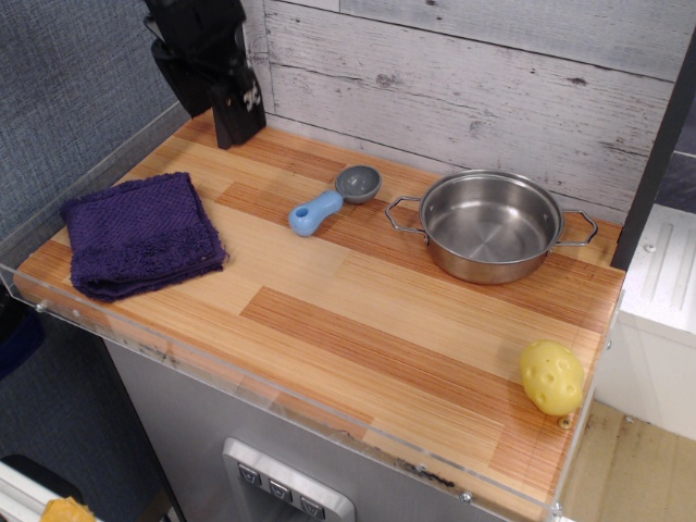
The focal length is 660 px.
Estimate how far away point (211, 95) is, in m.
0.402
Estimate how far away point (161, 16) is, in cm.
38.2
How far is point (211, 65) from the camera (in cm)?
39.0
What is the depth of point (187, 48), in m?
0.392
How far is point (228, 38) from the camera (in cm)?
40.2
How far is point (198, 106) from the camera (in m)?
0.469
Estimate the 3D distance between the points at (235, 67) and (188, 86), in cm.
8.4
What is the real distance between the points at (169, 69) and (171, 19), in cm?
6.5
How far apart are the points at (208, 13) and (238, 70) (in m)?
0.041
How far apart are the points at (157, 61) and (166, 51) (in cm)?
0.9
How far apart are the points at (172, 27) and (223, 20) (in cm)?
3.4
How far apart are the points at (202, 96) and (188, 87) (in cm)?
1.4
